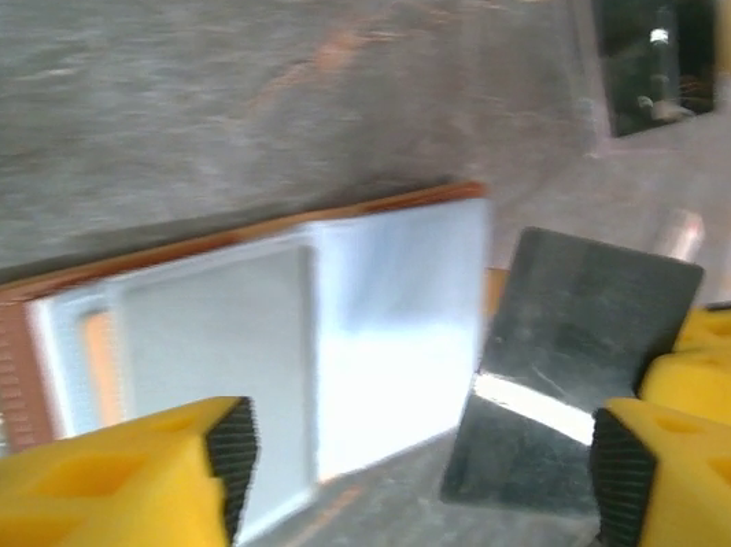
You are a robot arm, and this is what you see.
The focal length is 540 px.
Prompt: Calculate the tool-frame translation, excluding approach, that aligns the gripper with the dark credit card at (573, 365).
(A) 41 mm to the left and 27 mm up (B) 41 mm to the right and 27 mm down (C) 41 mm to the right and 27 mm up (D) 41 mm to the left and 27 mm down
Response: B

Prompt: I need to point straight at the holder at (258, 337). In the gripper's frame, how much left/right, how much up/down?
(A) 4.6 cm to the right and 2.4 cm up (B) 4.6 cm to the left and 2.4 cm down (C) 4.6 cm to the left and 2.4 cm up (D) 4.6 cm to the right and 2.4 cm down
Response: B

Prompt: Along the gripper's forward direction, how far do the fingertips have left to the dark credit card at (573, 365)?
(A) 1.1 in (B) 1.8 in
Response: B

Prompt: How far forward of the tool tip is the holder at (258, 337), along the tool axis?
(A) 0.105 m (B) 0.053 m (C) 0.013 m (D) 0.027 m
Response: B

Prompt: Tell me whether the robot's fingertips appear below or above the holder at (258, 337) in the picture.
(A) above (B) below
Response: B

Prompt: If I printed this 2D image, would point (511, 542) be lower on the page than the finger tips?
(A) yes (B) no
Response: A

